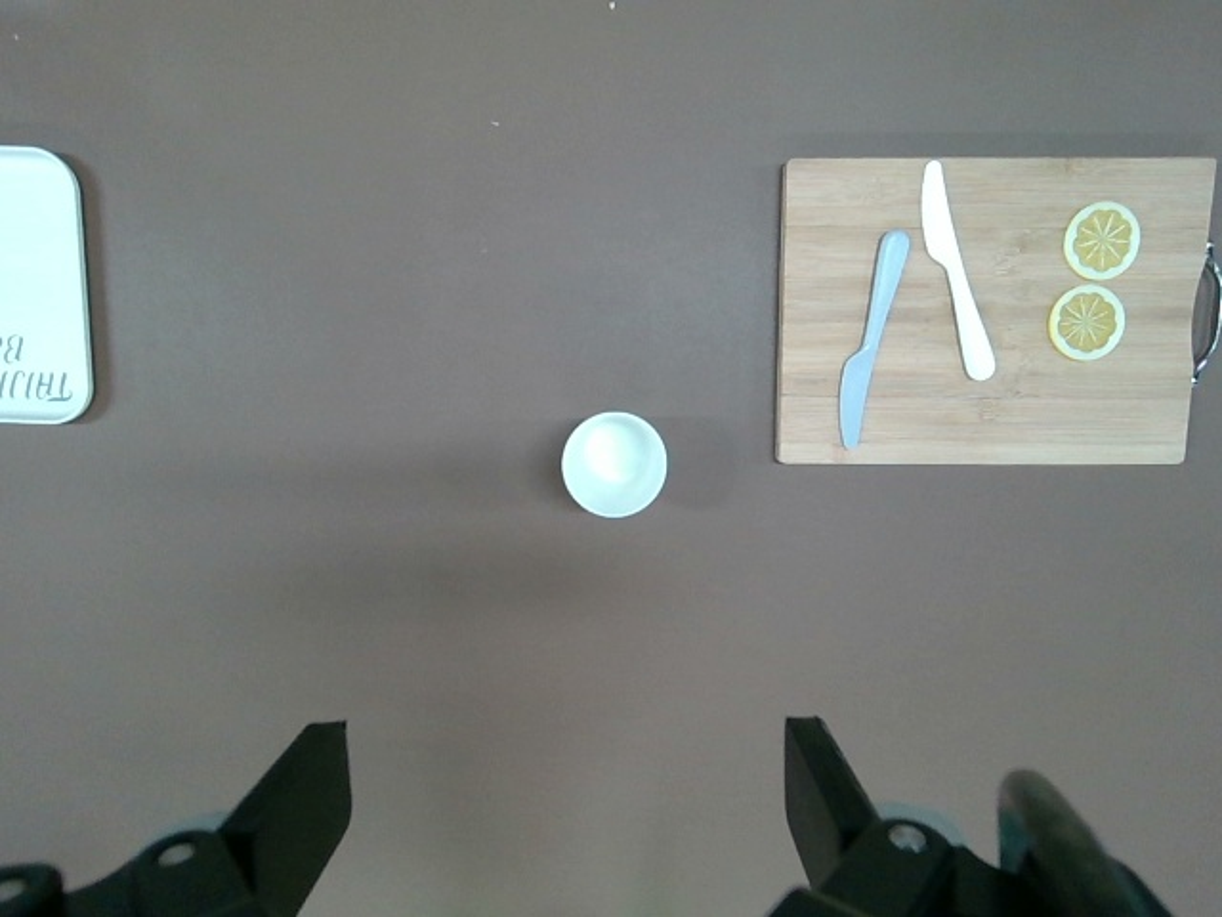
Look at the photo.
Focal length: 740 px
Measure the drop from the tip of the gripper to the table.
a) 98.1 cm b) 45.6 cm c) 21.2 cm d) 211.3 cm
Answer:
b
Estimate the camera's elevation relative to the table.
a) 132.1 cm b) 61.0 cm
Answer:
b
